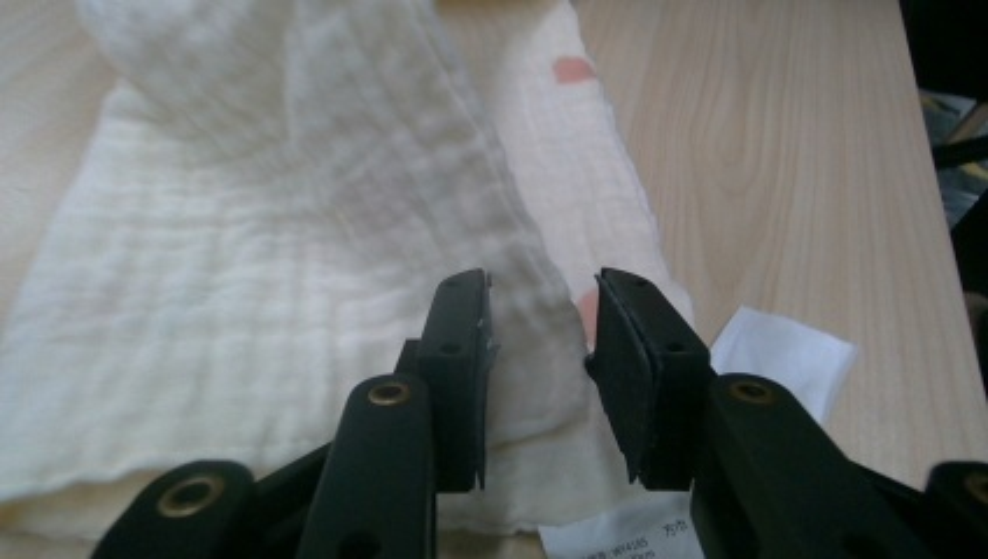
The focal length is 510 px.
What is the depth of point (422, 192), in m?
0.12
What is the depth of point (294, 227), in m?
0.12
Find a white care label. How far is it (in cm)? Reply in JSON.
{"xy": [644, 529], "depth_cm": 8.7}
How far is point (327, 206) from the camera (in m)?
0.12
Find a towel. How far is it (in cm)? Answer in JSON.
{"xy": [341, 157], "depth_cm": 12.5}
